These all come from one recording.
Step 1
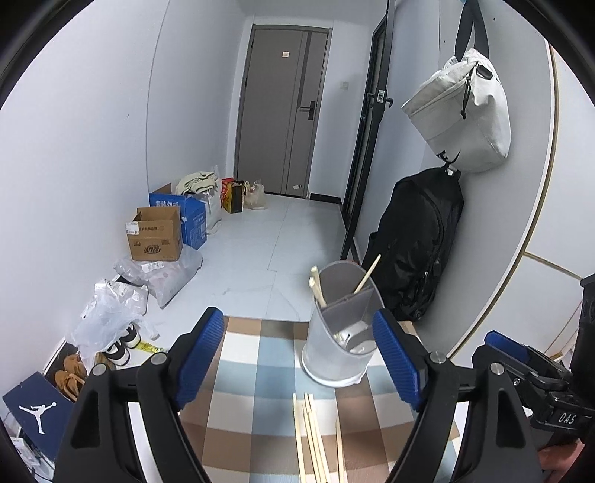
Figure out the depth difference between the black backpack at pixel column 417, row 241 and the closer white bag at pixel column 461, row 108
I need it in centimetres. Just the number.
19.8
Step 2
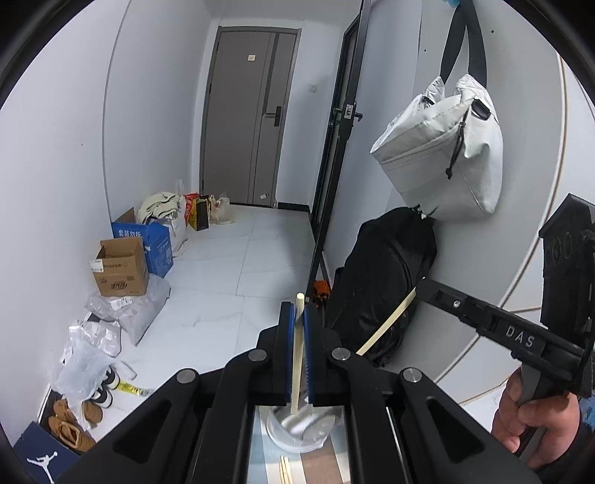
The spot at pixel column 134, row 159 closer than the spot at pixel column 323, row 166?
yes
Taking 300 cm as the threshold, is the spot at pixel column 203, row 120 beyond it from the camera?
no
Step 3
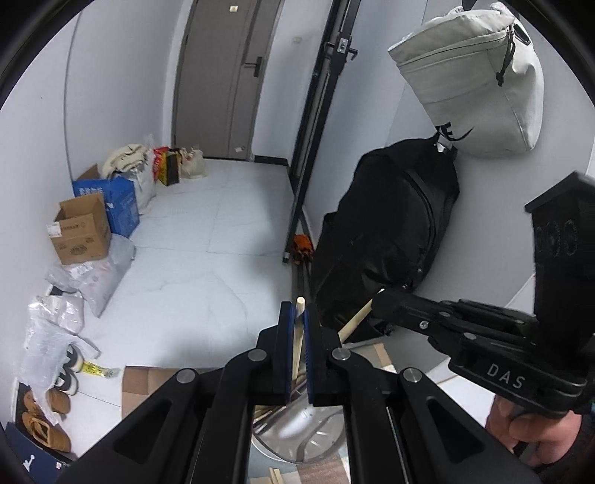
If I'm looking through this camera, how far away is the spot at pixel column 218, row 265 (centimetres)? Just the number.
102.7
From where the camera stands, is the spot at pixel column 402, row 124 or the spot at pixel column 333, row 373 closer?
spot at pixel column 333, row 373
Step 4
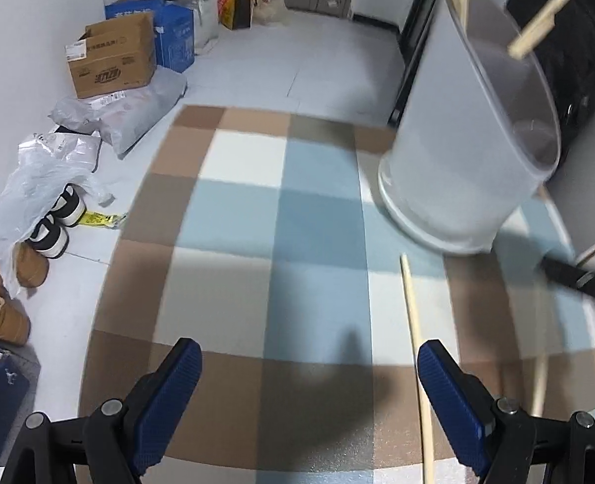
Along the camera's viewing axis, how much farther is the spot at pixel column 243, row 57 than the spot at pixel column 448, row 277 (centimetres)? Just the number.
100.4
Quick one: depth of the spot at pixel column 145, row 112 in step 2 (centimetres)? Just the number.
102.3
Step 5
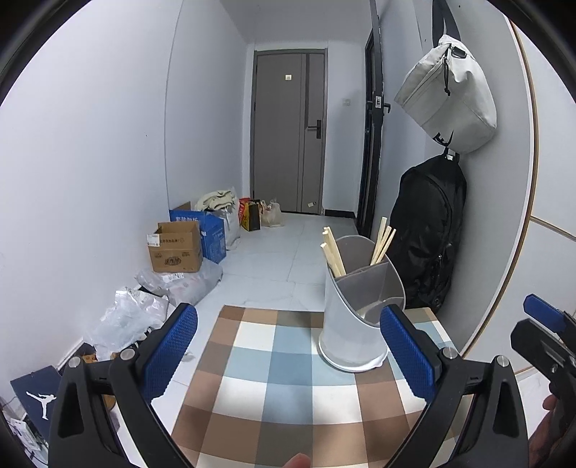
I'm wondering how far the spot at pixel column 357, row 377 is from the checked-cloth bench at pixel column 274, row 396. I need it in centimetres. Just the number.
12.3
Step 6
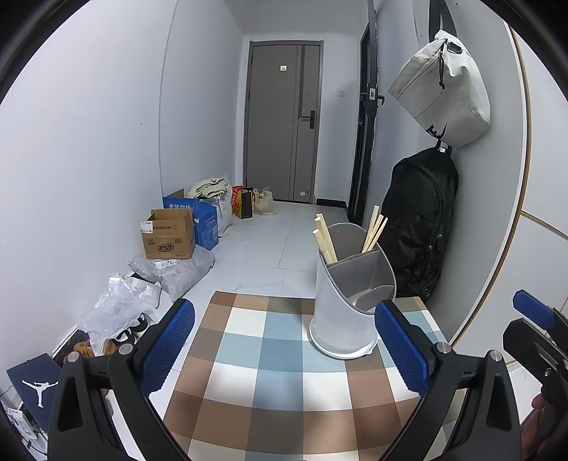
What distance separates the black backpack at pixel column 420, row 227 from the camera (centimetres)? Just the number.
41.8
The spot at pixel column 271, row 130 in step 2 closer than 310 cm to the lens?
yes
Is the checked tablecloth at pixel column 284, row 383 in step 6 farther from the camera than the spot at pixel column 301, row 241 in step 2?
no
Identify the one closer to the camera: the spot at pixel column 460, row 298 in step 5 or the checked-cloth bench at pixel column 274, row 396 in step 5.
checked-cloth bench at pixel column 274, row 396 in step 5
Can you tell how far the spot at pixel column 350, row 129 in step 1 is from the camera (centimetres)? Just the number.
210.7
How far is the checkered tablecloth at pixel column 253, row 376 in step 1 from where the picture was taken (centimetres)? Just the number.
32.5
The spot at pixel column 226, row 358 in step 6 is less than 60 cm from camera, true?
yes
